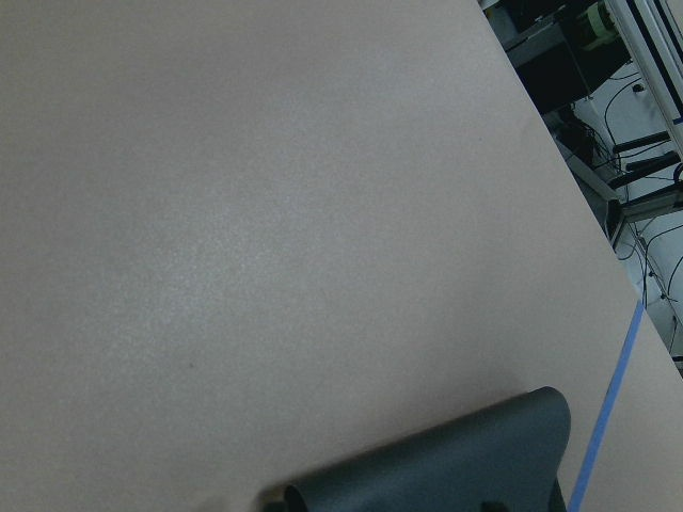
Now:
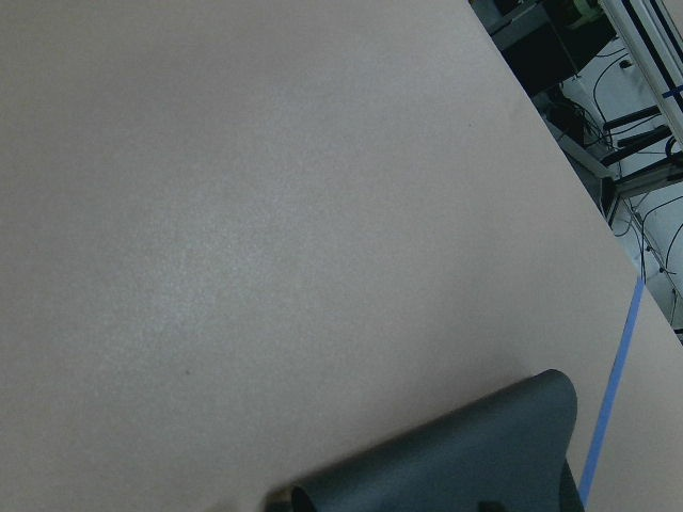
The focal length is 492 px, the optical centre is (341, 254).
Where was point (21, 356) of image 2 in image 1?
[32, 338]
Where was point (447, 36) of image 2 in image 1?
[464, 51]
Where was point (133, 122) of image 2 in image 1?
[154, 116]
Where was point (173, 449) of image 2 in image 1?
[172, 439]
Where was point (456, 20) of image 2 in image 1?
[474, 36]
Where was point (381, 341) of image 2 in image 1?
[381, 347]
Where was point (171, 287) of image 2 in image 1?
[180, 280]
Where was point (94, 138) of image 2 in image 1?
[115, 130]
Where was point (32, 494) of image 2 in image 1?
[33, 474]
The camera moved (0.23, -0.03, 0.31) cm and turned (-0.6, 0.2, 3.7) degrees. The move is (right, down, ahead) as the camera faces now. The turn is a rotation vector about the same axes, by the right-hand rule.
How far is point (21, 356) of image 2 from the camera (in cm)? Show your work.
Match in image 1: (32, 338)
Lens distortion: small
Corrected for the turn = (32, 338) rotated by (0.6, -0.2, -3.7) degrees = (36, 353)
Disparity in x = 36 − 21 = 15 px
Pixels from centre = 36 − 341 = -305 px
Depth = (focal length × move right − pixels from centre × move ahead) / disparity = (492 × 0.23 − (-305) × 0.31) / 15 = (113.16 − (-94.55)) / 15 = 207.71 / 15 = 13.8 cm
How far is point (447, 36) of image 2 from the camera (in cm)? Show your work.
Match in image 1: (464, 51)
Lens distortion: small
Corrected for the turn = (464, 51) rotated by (0.6, -0.2, -3.7) degrees = (449, 38)
Disparity in x = 449 − 447 = 2 px, too small to triangulate
Depth by eye ≈ 31.4 cm
